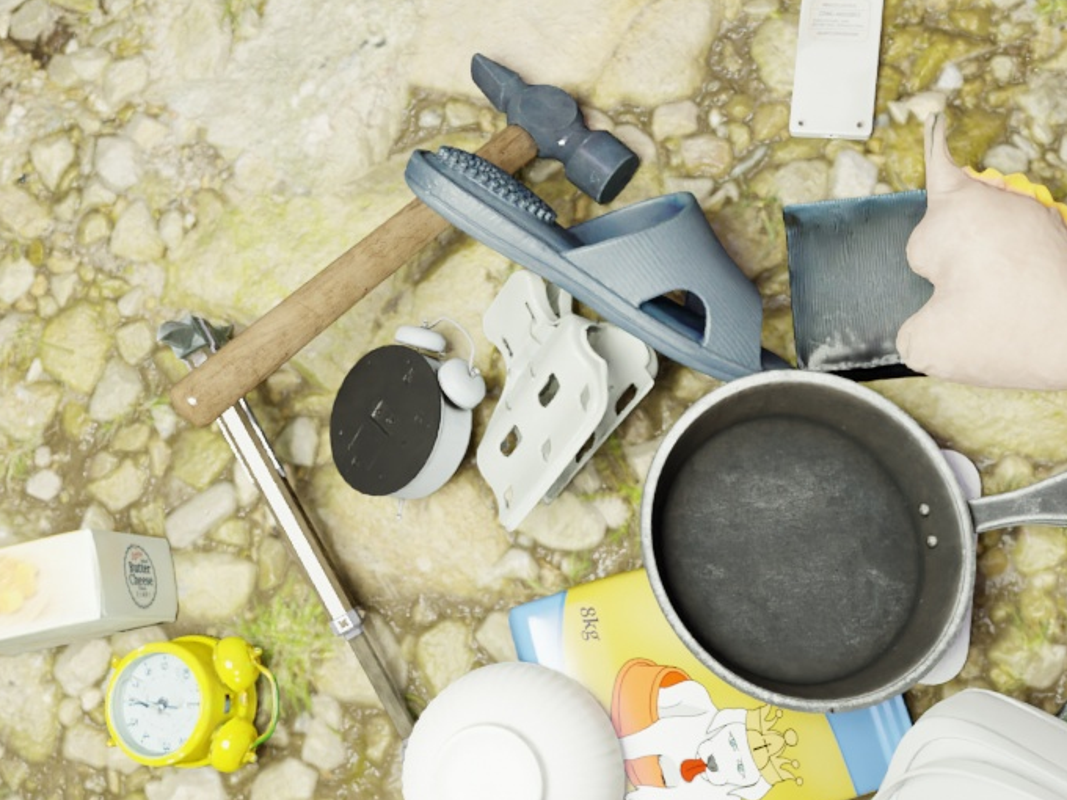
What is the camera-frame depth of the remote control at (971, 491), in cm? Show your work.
Opposite edges: (964, 454), (941, 685)
Physical span parallel to the image plane ≈ 13.5 cm
Apparent span = √((964 − 941)² + (685 − 454)²) = 232 px
Focal length ≈ 1440 px
Depth = focal length × physical span / apparent span = 1440 × 13.5 / 232 = 83.8 cm
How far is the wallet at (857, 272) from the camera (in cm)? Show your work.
Opposite edges: (858, 197), (858, 380)
Physical span parallel to the image plane ≈ 11.1 cm
Apparent span = 380 − 197 = 183 px
Depth = focal length × physical span / apparent span = 1440 × 11.1 / 183 = 87.3 cm
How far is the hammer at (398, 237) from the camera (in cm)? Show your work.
Opposite edges: (516, 72), (194, 424)
Physical span parallel to the image plane ≈ 28.7 cm
Apparent span = √((516 − 194)² + (424 − 72)²) = 477 px
Depth = focal length × physical span / apparent span = 1440 × 28.7 / 477 = 86.6 cm
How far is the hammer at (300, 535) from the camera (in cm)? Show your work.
Opposite edges: (166, 321), (412, 729)
Physical span parallel to the image plane ≈ 29.0 cm
Apparent span = √((412 − 166)² + (729 − 321)²) = 476 px
Depth = focal length × physical span / apparent span = 1440 × 29.0 / 476 = 87.7 cm
